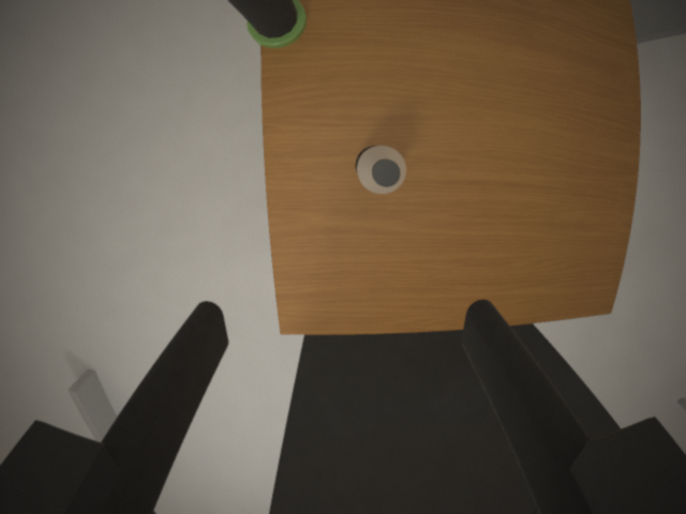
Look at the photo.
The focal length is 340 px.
the bottle at column 382, row 169 distance along gripper axis: 26 centimeters.
the point at column 391, row 218 distance along gripper axis: 41 centimeters.
the point at column 280, row 151 distance along gripper axis: 42 centimeters.
the point at column 434, row 222 distance along gripper axis: 41 centimeters.
sideways and up-down TCP shift to the bottle at column 382, row 169: Right by 4 centimeters; up by 3 centimeters.
hand lateral shift for the point at column 280, row 151: Left by 10 centimeters.
lateral correction for the point at column 391, row 218: Right.
